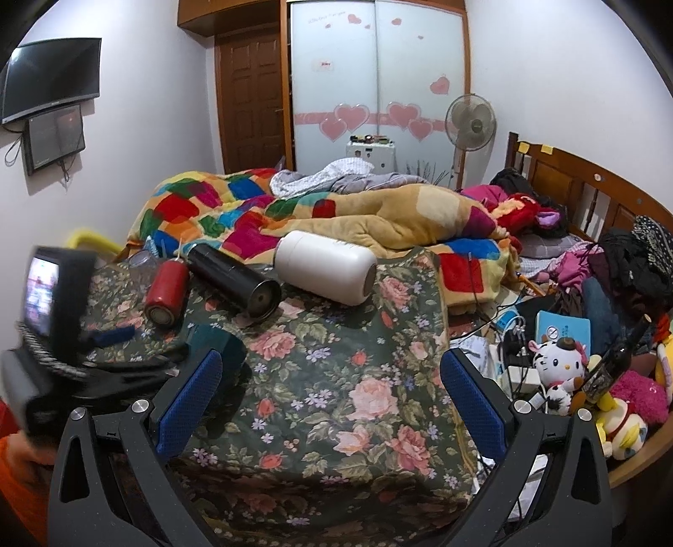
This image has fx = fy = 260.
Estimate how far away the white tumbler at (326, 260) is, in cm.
35.7
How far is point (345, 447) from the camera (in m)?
0.216
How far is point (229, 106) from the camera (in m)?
2.253
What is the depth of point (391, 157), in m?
1.696
